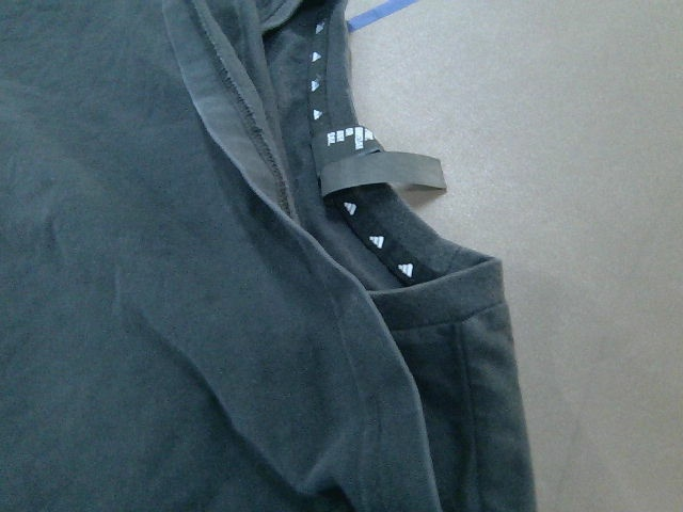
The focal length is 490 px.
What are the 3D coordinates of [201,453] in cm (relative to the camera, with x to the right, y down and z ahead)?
(-5.1, 7.2, 17.9)

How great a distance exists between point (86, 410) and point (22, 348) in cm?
4.8

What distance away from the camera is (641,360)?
16.4 centimetres

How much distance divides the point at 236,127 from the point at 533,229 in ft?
0.459

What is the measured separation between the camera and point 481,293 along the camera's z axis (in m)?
0.176

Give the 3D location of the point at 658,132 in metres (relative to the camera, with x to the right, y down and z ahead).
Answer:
(0.127, -0.049, 0.198)

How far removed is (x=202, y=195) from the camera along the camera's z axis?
0.759 ft

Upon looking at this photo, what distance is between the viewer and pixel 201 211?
0.746ft

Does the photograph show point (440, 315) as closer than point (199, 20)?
Yes

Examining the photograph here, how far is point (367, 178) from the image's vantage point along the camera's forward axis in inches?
8.16

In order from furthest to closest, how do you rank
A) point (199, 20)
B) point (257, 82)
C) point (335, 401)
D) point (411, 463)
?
point (199, 20)
point (257, 82)
point (335, 401)
point (411, 463)

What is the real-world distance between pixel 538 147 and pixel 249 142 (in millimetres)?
127

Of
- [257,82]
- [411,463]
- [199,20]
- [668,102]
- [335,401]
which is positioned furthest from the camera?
[199,20]

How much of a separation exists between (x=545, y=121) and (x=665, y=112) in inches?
1.82

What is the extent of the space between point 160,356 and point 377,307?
0.090 metres

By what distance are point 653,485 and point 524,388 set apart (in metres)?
0.045

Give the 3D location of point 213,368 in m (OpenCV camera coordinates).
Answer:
(-0.049, 0.043, 0.188)

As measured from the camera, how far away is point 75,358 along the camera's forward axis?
0.208 meters

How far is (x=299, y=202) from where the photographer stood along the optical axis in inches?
8.66

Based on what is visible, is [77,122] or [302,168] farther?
[77,122]

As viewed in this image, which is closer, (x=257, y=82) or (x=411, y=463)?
(x=411, y=463)

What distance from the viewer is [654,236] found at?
18.1cm

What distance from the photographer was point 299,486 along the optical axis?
165 mm
